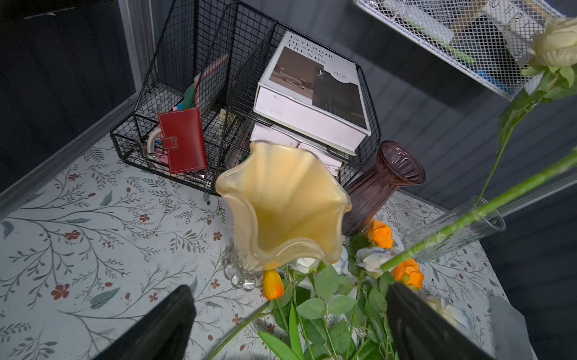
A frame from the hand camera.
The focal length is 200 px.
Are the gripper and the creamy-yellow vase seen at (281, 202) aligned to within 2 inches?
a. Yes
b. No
b.
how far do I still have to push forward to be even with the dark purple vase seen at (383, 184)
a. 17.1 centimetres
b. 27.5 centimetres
b.
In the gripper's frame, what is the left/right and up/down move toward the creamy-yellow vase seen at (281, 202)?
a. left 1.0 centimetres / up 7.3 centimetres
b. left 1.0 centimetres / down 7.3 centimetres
b.
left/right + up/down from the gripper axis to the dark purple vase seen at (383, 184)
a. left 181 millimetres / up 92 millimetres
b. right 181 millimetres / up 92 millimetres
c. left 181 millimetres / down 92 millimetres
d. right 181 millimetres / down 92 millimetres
d.
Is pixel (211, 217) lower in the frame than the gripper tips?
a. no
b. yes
a.
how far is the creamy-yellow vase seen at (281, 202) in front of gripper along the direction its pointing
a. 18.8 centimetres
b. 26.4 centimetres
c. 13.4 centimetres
a.
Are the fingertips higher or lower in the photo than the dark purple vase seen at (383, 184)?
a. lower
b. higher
a.
